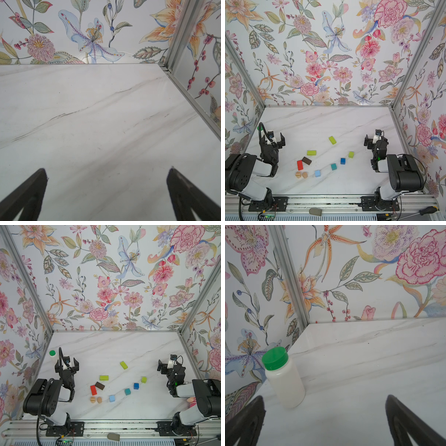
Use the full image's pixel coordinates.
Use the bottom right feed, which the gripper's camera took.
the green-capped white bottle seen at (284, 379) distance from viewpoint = 0.203 m.
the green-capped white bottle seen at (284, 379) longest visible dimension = 0.111 m.
